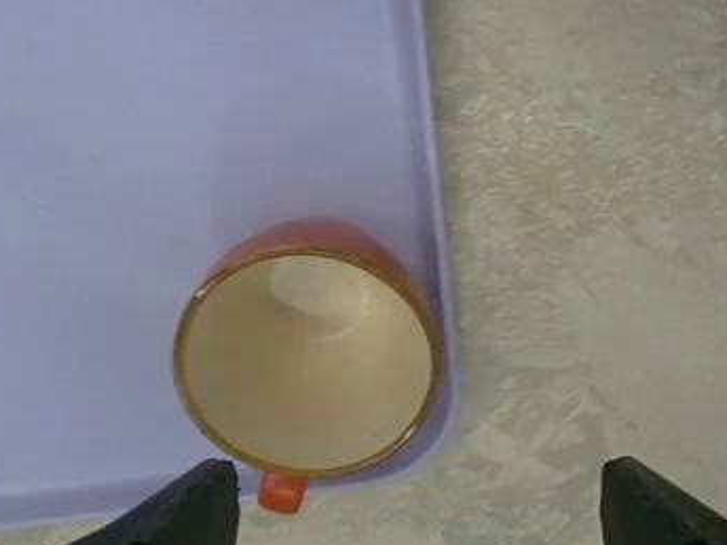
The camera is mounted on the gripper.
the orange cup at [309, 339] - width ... 6.6 cm
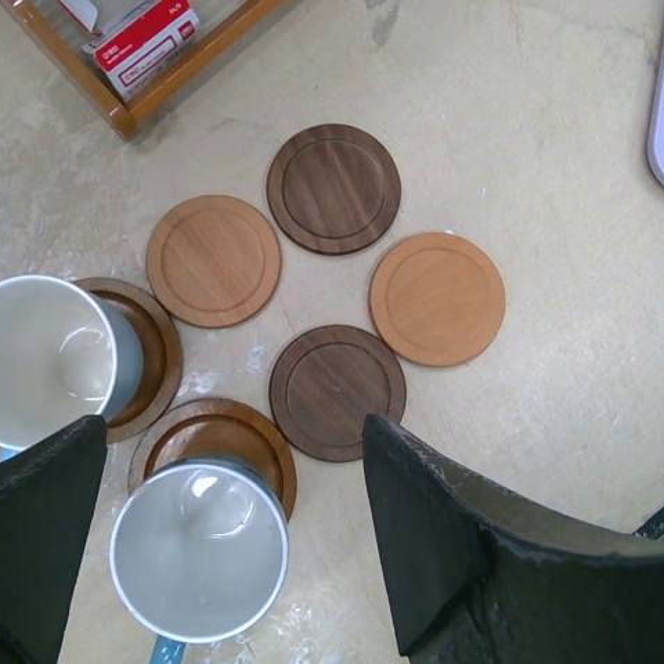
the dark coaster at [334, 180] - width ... 9.0 cm
